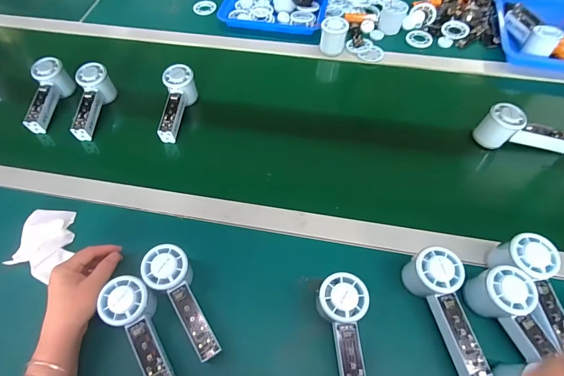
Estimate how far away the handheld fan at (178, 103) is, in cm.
61.7
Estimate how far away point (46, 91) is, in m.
0.611
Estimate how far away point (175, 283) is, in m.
0.392
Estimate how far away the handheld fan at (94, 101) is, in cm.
62.5
